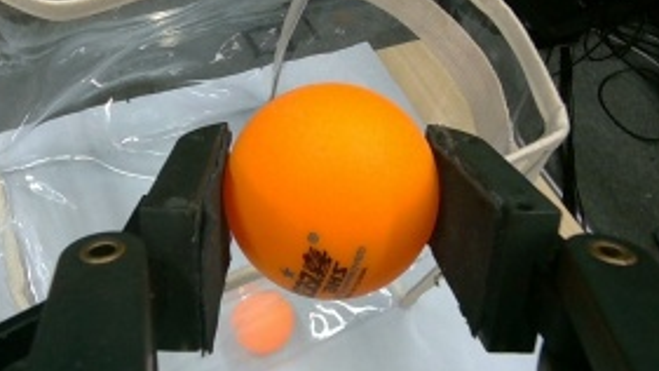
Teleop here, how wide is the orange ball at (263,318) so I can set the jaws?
Close to 4.0 centimeters.
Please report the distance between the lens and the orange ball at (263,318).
The camera is 32.9 centimeters from the orange ball at (263,318).
